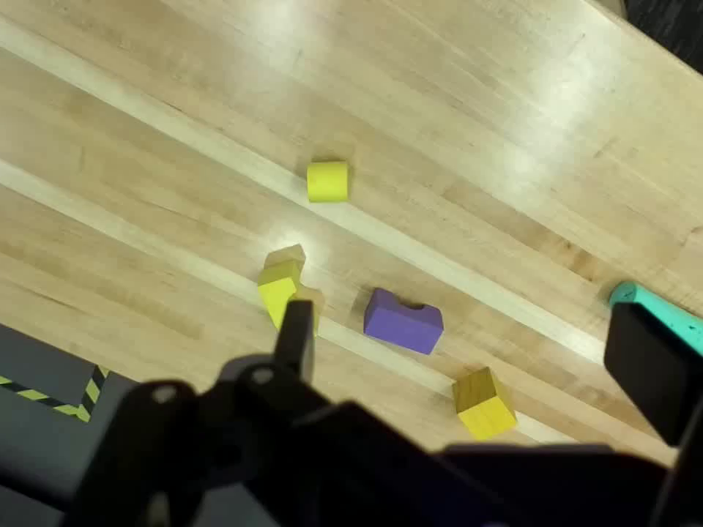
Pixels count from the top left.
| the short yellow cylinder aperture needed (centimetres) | 4 |
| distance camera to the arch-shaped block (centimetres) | 55 |
